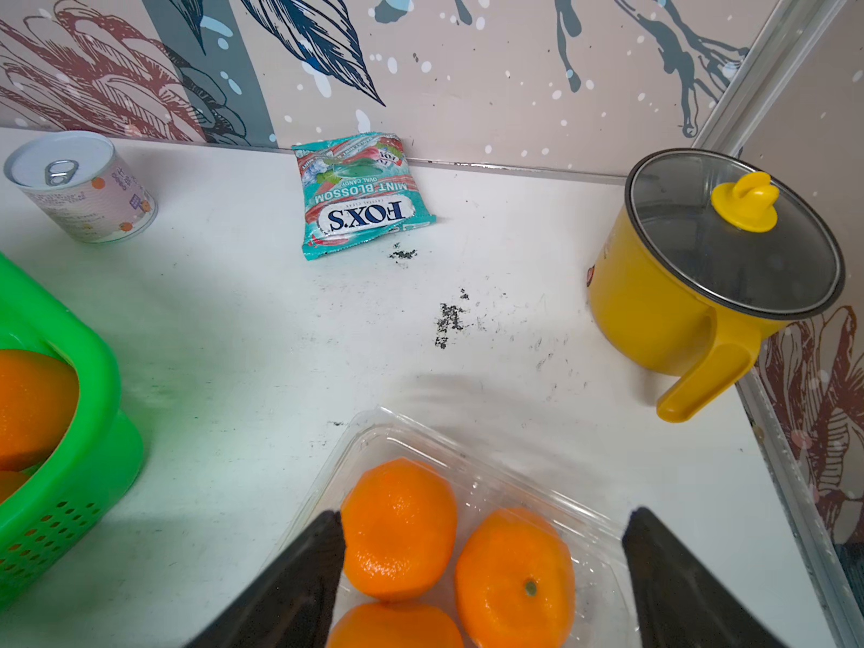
<question>will need to grip the lid located at [767, 266], how wide is it</question>
<answer>Somewhere near 102mm.</answer>
<question>Between the can located at [69, 169] and the orange located at [400, 505], what's the distance?</question>
<answer>I'd say 393mm.</answer>
<question>depth of the orange located at [400, 505]</question>
<answer>Depth: 219mm.</answer>
